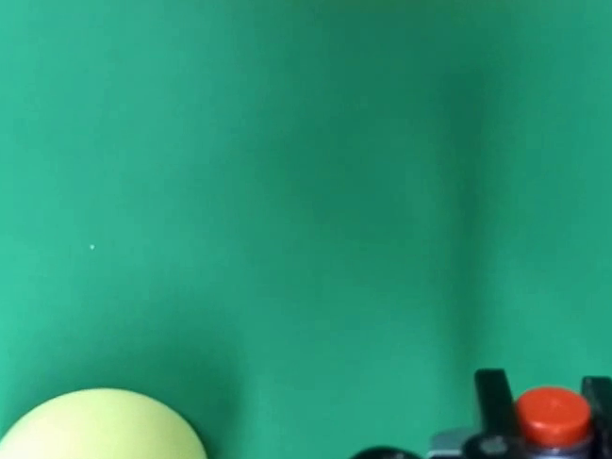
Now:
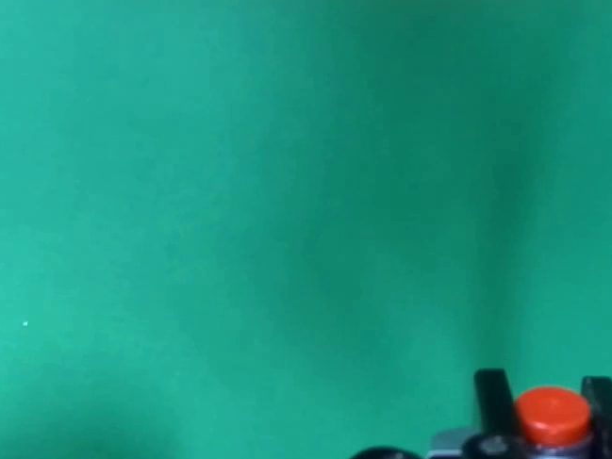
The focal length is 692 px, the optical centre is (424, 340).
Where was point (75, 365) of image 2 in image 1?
[147, 287]
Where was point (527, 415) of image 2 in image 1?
on the gripper
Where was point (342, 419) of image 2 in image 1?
[397, 328]
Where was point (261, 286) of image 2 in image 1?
[313, 200]
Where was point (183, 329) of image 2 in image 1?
[243, 246]
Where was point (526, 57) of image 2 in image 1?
out of view
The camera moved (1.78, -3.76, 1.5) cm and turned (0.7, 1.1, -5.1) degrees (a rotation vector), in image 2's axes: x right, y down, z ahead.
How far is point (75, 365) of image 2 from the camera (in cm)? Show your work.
Same point in image 1: (147, 287)
Lens distortion: small
Without the rotation = (147, 287) rotated by (-0.7, -1.1, 5.1) degrees = (137, 270)
Parallax in y = 270 - 365 = -95 px
Pixels from centre = 270 - 340 = -70 px
Depth = (focal length · move down - pixels from centre · move ahead) / parallax = (692 · (-3.76) - (-70) · 1.5) / (-95) = (-2601.92 - (-105)) / (-95) = -2496.92 / (-95) = 26.3 cm
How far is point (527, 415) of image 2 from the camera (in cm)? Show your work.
Same point in image 1: it moves with the camera, so can't triangulate
Depth by eye ≈ 15.1 cm
